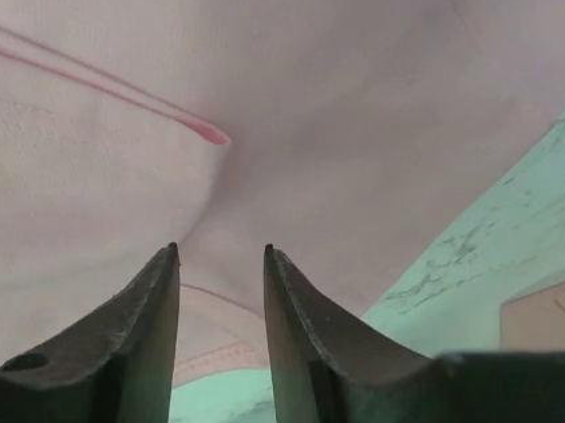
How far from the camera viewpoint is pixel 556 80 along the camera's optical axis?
7.81 inches

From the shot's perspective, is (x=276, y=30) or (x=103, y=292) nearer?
(x=276, y=30)

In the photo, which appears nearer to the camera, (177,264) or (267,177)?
(177,264)

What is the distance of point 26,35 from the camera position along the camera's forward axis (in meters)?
0.142

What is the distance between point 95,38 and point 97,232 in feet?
0.231

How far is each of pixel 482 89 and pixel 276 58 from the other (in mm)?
77

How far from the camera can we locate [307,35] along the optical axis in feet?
0.540

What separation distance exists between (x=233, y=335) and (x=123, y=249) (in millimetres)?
67

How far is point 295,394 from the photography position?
8.1 centimetres

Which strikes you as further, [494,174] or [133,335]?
[494,174]

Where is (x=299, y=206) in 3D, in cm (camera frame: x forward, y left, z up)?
(20.1, -0.6, 0.2)

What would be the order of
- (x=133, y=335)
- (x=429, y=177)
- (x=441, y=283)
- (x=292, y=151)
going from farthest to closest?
(x=441, y=283) → (x=429, y=177) → (x=292, y=151) → (x=133, y=335)

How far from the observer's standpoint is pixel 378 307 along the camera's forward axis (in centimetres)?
24.2

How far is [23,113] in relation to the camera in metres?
0.154

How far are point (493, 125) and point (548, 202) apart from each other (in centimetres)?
5.3

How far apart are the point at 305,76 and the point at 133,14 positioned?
59 mm

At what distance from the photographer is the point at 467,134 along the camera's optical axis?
202mm

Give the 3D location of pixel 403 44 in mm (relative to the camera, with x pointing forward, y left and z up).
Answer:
(175, -40, 55)

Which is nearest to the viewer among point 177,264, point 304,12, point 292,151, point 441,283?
point 177,264

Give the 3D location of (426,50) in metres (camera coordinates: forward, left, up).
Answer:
(0.178, -0.048, 0.054)

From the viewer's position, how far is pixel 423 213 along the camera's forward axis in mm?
218

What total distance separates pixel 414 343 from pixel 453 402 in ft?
0.788

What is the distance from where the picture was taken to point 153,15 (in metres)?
0.149
